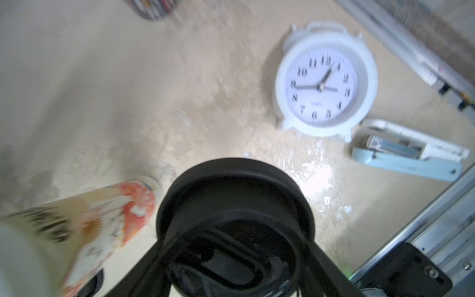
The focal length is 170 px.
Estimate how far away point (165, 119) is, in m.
0.25
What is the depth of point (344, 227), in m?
0.23
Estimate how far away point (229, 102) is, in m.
0.23
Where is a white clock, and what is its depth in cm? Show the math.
Position in the image: (325, 90)
Edge pixels: (315, 135), (339, 24)
Size in the image = √((339 - 315)² + (135 - 24)²) = 114 px
Real size ≈ 13.7 cm
Depth = focal length × real size / size in the image = 170 × 13.7 / 114 = 20.4 cm
